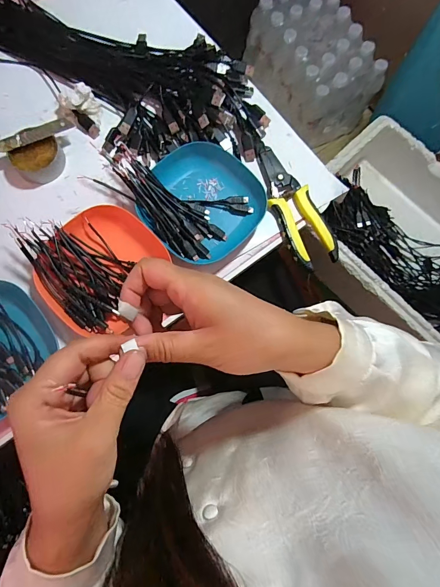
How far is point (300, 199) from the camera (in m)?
0.424
